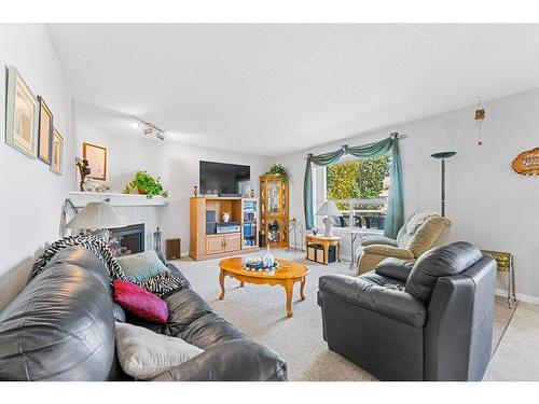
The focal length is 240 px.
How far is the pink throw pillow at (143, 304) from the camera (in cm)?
144.1
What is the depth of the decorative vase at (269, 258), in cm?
265.2
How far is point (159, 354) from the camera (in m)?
0.819
